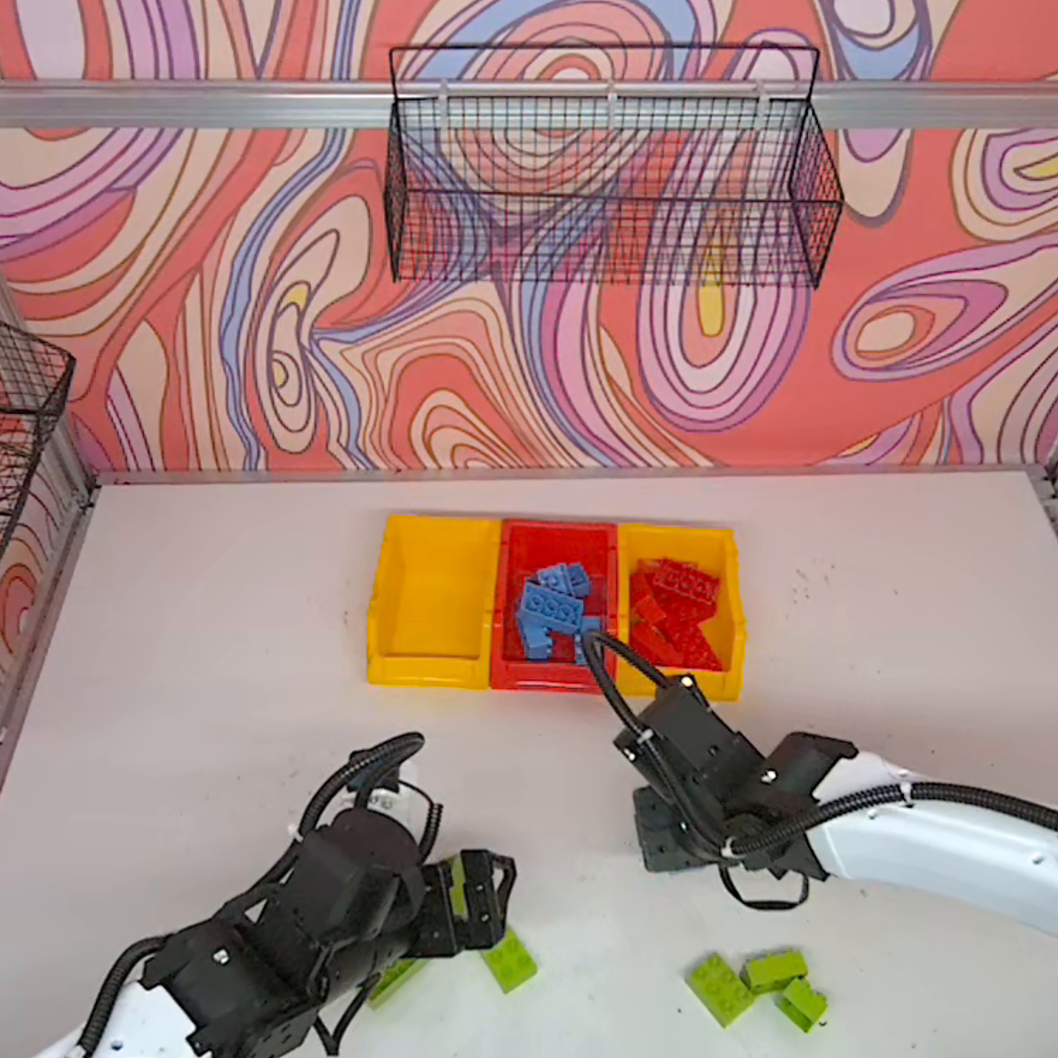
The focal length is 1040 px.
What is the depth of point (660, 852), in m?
0.792
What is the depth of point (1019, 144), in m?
0.990
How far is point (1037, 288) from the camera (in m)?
1.104
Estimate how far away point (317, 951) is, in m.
0.599
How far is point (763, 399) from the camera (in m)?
1.224
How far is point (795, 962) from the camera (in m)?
0.847
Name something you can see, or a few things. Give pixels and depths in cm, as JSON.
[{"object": "green lego brick right large", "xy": [715, 982], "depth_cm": 84.4}, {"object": "green lego brick right small", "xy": [762, 971], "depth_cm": 84.7}, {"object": "green lego brick", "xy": [801, 1002], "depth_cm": 82.2}]
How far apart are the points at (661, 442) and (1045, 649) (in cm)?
48.6
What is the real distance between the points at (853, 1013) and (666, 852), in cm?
21.9
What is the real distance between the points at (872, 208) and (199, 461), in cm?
81.6
